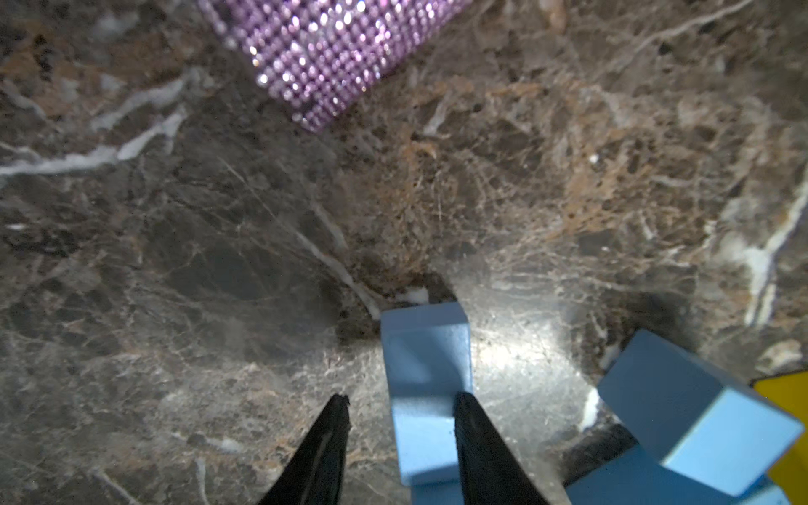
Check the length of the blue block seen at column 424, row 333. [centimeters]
6.1
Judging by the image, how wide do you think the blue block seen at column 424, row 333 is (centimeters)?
2.7
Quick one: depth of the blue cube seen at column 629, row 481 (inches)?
4.3
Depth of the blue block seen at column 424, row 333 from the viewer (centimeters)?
9.0
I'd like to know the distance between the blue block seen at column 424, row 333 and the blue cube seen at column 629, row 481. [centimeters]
10.4
